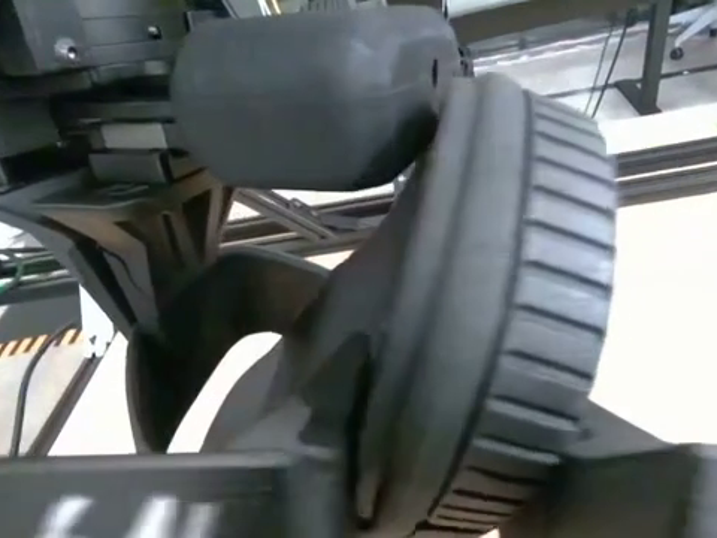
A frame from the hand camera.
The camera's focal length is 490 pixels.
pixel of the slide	(489,269)
